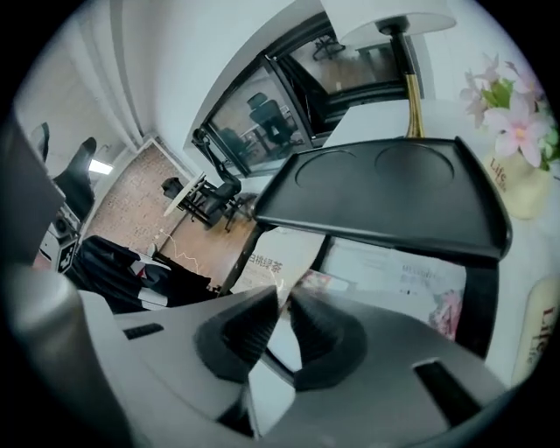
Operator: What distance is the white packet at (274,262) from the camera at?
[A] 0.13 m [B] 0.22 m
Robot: A
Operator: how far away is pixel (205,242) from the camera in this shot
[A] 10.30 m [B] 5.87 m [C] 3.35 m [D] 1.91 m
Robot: D
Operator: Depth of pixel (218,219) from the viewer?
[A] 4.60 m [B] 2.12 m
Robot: B
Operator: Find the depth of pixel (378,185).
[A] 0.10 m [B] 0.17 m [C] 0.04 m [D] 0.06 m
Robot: A
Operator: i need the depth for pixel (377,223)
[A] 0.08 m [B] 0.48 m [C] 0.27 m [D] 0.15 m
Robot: A
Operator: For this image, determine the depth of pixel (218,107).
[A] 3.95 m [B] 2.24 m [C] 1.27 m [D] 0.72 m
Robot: C
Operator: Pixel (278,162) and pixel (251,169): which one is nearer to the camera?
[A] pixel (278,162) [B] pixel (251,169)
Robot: A
